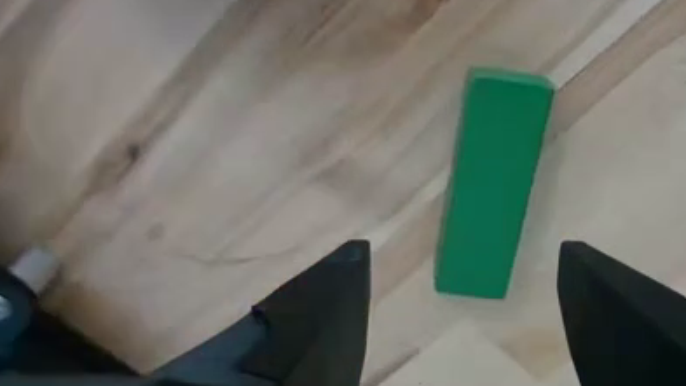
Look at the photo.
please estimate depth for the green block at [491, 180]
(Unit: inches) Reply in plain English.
From the lens, the green block at [491, 180] is about 6.9in away.

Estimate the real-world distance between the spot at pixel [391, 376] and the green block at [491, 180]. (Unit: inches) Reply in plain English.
In the real scene, the spot at pixel [391, 376] and the green block at [491, 180] are separated by 4.0in, point to point.

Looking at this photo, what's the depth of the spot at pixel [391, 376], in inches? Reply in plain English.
The spot at pixel [391, 376] is at a depth of 9.1in.

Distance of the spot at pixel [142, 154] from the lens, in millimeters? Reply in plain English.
In this image, the depth of the spot at pixel [142, 154] is roughly 198mm.

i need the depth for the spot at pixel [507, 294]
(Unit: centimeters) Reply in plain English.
The z-distance from the camera to the spot at pixel [507, 294] is 21.0cm.

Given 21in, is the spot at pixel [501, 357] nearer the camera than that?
Yes.

